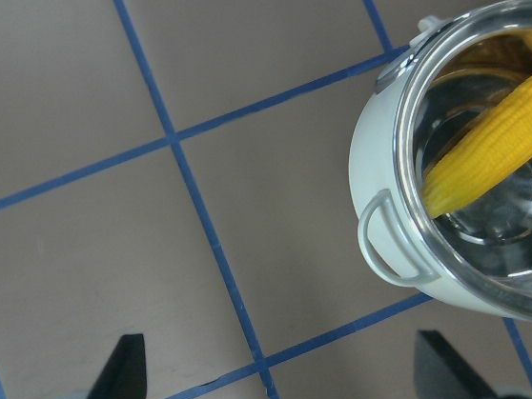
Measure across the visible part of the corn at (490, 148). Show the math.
Actual span: about 4.8 cm
Edge pixels: (473, 127), (510, 173)
Apparent span = sqrt((510 - 473)^2 + (173 - 127)^2) = 59 px
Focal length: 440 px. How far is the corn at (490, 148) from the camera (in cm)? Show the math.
Distance = focal length * actual span / apparent span = 440 * 4.8 / 59 = 35.8 cm
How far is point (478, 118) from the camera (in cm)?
41.4
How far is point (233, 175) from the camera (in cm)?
44.1
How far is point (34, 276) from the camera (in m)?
0.426
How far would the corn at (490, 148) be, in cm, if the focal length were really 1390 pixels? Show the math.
Distance = focal length * actual span / apparent span = 1390 * 4.8 / 59 = 113.1 cm
